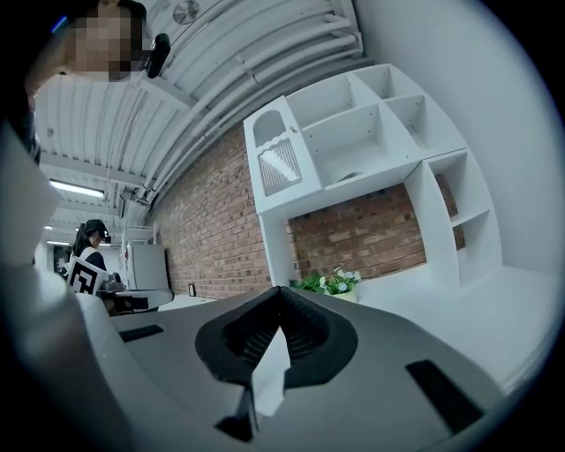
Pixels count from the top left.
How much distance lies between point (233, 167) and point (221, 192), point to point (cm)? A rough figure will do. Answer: 27 cm
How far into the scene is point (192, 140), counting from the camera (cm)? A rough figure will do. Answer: 127 cm
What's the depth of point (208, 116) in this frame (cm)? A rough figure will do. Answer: 107 cm
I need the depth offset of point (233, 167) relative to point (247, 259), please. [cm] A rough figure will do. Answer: 18 cm
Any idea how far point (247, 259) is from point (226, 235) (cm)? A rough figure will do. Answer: 31 cm
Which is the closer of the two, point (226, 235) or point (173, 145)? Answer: point (226, 235)
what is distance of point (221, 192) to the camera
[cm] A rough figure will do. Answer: 121 cm
